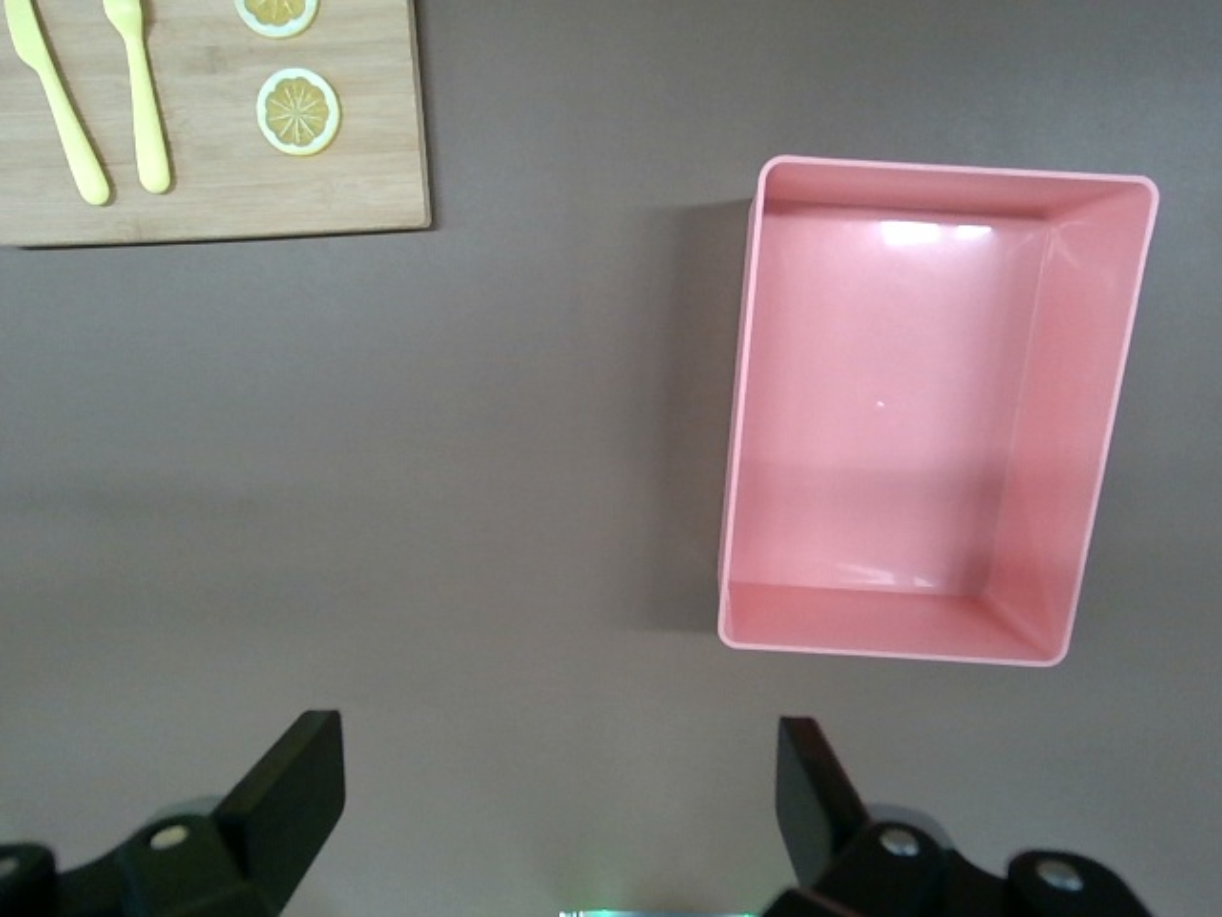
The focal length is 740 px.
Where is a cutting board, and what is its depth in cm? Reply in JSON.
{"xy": [287, 190], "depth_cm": 53.8}
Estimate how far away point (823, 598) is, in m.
0.578
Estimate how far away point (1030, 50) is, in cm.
50.7
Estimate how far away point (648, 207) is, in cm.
53.9
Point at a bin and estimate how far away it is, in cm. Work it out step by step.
Pixel: (1089, 421)
Edges: (914, 657), (956, 168)
Apparent size = sqrt((956 - 914)^2 + (657 - 168)^2) = 491 px
Real size: about 32.0 cm
Distance = focal length * real size / apparent size = 740 * 32.0 / 491 = 48.2 cm
